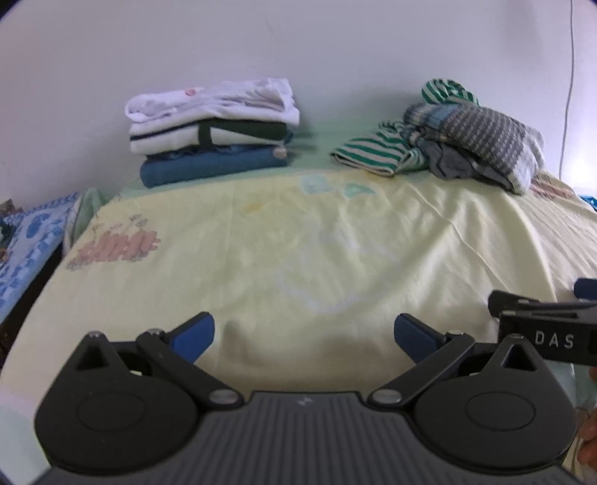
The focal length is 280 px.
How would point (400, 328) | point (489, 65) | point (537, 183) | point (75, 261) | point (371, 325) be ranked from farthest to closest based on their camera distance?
1. point (489, 65)
2. point (537, 183)
3. point (75, 261)
4. point (371, 325)
5. point (400, 328)

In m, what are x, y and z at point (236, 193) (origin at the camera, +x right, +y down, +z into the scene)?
(-0.086, -0.065, 0.324)

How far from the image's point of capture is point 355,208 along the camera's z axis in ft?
0.93

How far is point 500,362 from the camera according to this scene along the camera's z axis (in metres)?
0.07

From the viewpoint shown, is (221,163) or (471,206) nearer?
(471,206)

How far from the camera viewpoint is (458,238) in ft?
0.75

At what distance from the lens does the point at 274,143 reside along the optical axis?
361mm

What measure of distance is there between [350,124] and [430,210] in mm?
337

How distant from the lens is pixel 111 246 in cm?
25.4

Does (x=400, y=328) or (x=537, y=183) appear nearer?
(x=400, y=328)

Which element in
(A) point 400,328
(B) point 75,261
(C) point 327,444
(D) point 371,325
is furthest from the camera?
(B) point 75,261

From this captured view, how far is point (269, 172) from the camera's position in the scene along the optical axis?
0.37 m

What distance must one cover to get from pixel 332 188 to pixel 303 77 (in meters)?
0.30

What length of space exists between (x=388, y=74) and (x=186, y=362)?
1.922 feet

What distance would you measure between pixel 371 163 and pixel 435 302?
0.23m

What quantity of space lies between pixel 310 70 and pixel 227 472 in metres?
0.57

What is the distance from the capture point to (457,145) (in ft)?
1.02

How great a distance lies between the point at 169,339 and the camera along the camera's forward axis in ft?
0.31

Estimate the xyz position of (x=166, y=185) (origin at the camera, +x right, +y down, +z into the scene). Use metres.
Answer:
(-0.209, -0.093, 0.370)

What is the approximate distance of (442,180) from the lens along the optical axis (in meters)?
0.33

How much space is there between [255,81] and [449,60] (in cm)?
41.6

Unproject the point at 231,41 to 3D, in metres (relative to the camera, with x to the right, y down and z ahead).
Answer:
(-0.144, -0.391, 0.405)

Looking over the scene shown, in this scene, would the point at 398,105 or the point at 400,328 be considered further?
the point at 398,105
